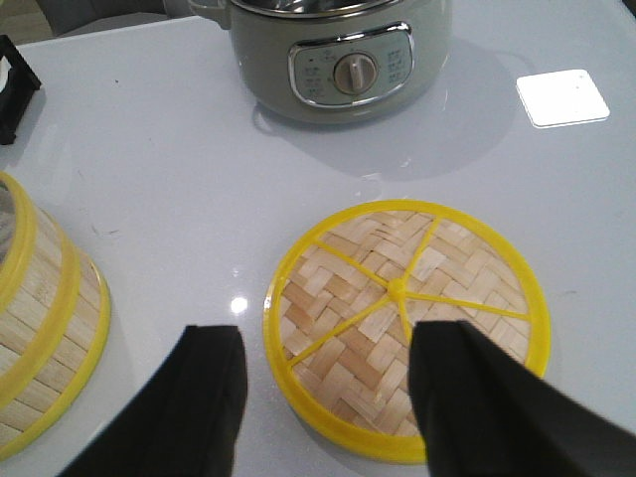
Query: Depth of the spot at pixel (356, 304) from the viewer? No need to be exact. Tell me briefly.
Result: The spot at pixel (356, 304) is at a depth of 38 centimetres.
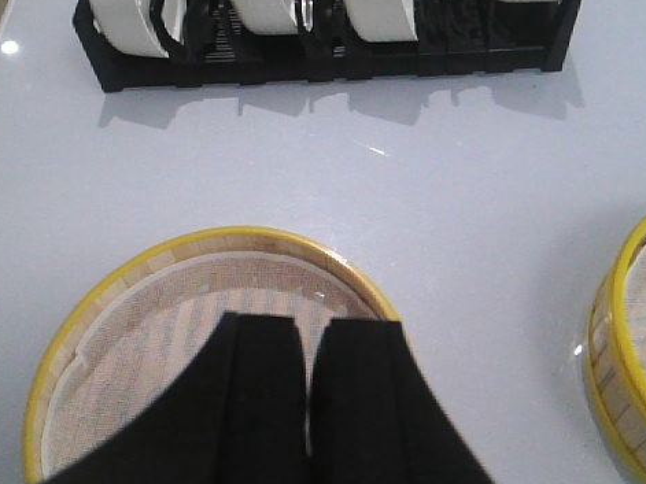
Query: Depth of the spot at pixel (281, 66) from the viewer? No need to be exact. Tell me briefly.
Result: The spot at pixel (281, 66) is at a depth of 57 centimetres.
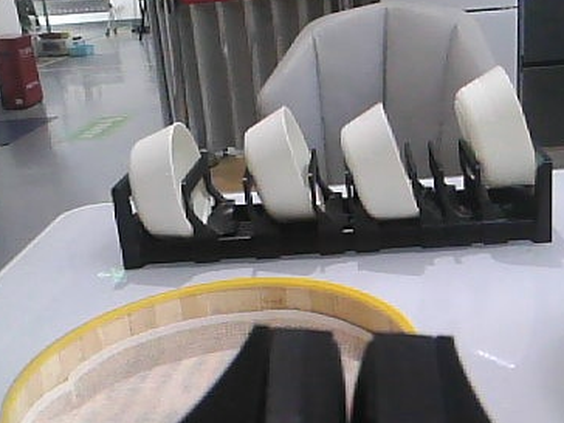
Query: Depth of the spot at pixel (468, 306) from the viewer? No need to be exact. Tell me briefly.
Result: The spot at pixel (468, 306) is at a depth of 58 centimetres.
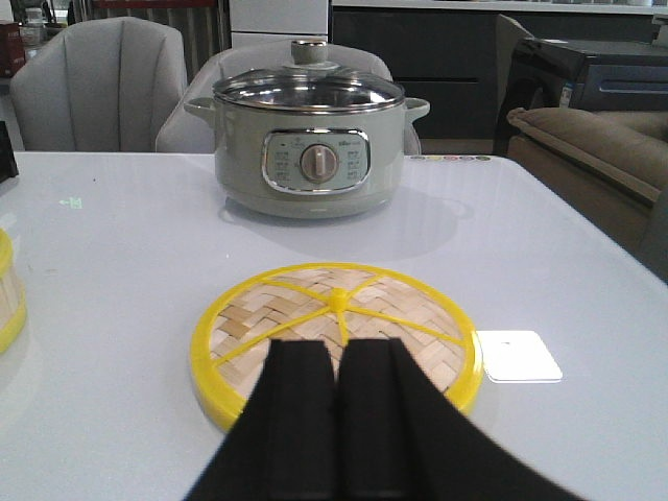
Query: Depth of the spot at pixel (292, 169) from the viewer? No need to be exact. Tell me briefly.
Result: The spot at pixel (292, 169) is at a depth of 57 centimetres.
